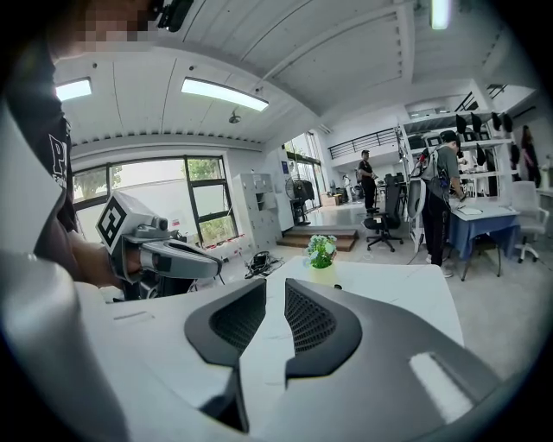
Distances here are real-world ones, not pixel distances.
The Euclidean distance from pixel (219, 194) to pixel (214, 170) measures 64 centimeters.
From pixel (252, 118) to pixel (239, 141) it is 90 centimeters.
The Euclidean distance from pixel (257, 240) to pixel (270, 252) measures 42 centimeters.
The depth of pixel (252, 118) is 229 centimeters.
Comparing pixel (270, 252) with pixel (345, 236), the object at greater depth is pixel (270, 252).
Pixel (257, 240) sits 292 centimeters from the camera.
